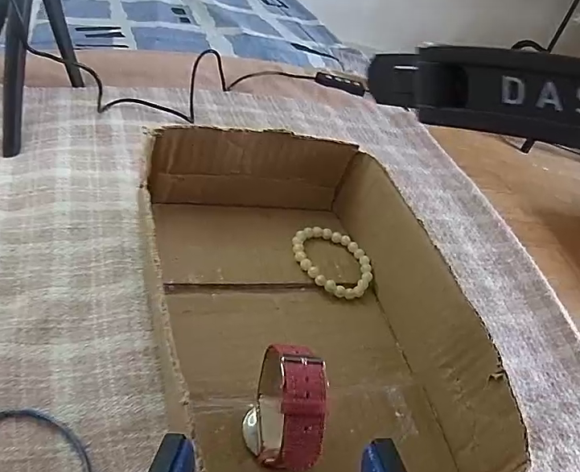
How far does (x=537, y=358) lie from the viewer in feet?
1.18

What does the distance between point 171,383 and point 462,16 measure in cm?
209.8

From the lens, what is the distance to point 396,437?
0.26m

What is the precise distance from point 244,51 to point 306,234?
429 mm

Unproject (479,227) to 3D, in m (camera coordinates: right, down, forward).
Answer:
(0.186, -0.013, 0.467)

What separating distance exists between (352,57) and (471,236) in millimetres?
478

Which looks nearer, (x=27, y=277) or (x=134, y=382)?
(x=134, y=382)

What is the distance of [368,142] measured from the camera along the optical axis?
539 mm

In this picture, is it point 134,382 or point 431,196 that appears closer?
point 134,382

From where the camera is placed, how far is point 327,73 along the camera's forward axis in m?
0.64

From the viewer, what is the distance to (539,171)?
1656 mm

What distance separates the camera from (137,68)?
1.709 ft

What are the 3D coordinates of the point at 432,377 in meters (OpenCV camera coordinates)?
(0.089, 0.085, 0.290)

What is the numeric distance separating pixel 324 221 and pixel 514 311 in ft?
0.59

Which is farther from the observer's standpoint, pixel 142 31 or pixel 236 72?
pixel 142 31

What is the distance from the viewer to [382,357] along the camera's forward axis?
30.5cm

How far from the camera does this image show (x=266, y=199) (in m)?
0.37

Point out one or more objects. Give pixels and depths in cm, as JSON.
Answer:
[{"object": "watch", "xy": [292, 416], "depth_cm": 19.4}, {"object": "cardboard box", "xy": [449, 316], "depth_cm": 28.9}]
